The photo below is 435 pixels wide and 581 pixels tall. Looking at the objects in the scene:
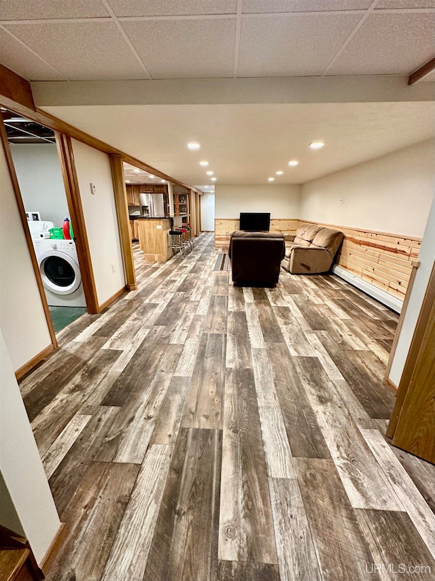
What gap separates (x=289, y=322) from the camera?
2.78 metres

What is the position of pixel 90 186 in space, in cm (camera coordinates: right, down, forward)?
(-163, -133, 292)

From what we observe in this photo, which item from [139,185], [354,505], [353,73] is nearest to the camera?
[354,505]

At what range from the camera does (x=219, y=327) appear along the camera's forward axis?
8.71 feet

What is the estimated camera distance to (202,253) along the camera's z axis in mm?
7133

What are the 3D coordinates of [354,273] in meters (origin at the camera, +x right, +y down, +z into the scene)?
(2.59, -0.33, 4.28)

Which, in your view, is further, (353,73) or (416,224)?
(416,224)

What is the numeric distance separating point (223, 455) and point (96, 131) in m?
3.19

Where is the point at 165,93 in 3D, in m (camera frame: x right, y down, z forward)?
(-0.41, -1.56, 1.80)

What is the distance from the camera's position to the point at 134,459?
1245 mm

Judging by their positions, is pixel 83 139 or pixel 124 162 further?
pixel 124 162

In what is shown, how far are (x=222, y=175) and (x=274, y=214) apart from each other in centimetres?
271

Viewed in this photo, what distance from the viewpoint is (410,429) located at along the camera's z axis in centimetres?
126

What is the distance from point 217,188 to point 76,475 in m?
7.78

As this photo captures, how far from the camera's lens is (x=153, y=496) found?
1.08m

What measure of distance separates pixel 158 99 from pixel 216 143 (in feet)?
4.12

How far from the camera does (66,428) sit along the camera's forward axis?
4.69 ft

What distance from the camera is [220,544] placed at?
92 cm

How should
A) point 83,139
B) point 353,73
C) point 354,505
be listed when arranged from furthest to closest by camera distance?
point 83,139
point 353,73
point 354,505

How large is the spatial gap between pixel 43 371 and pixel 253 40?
2.87 meters

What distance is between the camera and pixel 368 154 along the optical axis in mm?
3398

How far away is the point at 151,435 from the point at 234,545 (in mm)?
679
